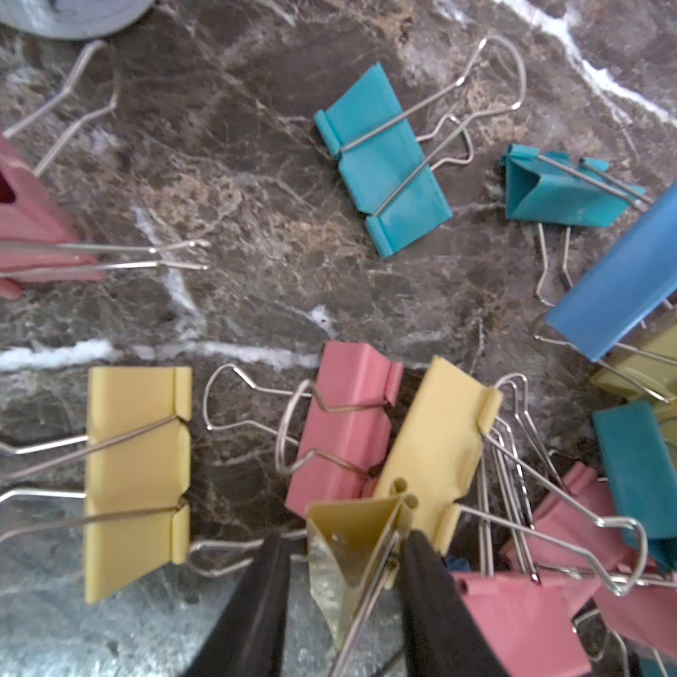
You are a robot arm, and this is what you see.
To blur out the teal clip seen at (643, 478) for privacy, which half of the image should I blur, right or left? Right
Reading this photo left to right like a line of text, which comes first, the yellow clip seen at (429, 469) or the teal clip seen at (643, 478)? The yellow clip
